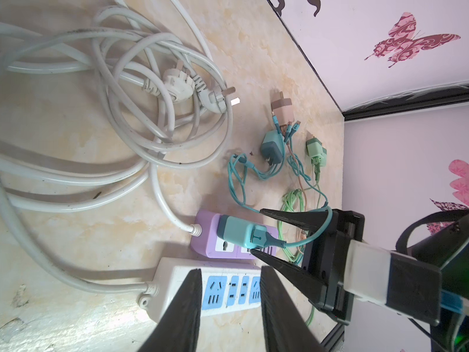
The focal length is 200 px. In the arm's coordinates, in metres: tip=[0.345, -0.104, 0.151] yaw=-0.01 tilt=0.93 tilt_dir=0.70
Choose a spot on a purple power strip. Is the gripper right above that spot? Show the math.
Purple power strip: pixel (208, 245)
Spot straight below the gripper: (124, 233)
Gap right in the image ≈ 0.082 m
Gap up in the image ≈ -0.021 m
Image right, in the arm's axes = (cos(yaw), sin(yaw)) = (cos(-0.01), sin(-0.01)) = (1.000, -0.010)
Image up, in the arm's axes = (-sin(yaw), cos(yaw)) = (0.010, 1.000)
Move = gap right × image right + gap up × image up = 0.082 × (1.000, -0.010) + (-0.021) × (0.010, 1.000) = (0.082, -0.022) m
New position = tip + move = (0.345, -0.104) + (0.082, -0.022) = (0.427, -0.126) m
Length of the move = √(0.082² + (-0.022)²) = 0.085 m
Lined up (within 0.02 m)? 0.085 ≥ 0.02, so no
